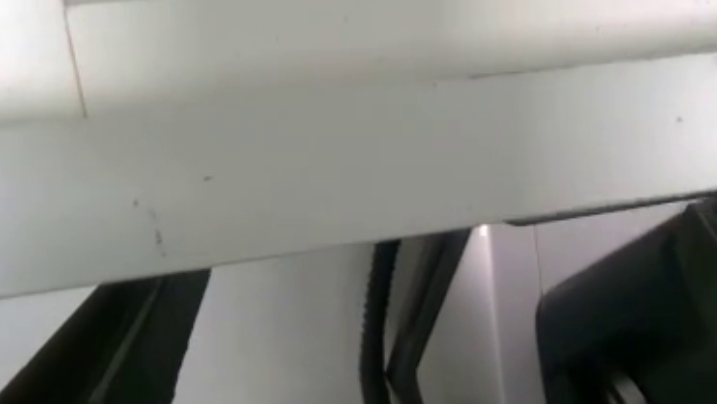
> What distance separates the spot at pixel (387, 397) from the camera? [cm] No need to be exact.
The depth is 46 centimetres.
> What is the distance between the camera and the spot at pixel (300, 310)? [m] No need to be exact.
Looks like 0.61 metres.
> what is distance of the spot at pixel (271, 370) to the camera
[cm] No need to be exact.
The depth is 62 centimetres.
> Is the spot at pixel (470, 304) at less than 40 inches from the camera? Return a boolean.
true
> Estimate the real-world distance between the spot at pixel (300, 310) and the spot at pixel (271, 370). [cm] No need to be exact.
Estimated: 7 centimetres.
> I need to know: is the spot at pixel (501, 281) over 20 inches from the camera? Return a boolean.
false
